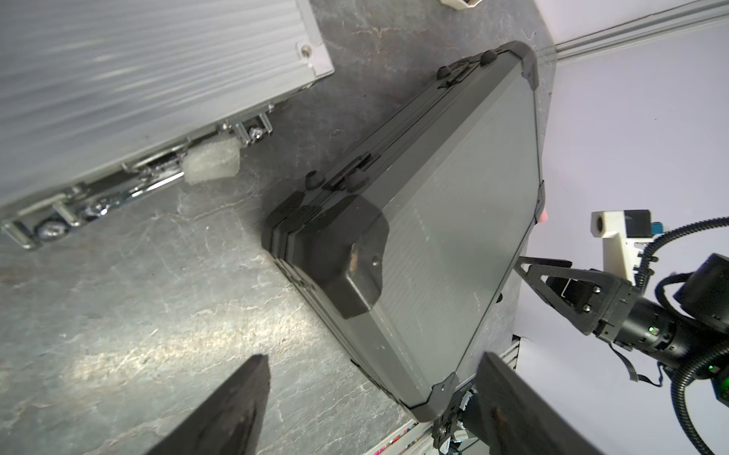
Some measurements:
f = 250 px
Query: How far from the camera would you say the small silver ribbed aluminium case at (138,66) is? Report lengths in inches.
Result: 4
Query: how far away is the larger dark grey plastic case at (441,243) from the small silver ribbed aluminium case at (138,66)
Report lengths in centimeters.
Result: 19
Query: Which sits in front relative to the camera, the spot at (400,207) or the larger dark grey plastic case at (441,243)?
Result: spot at (400,207)
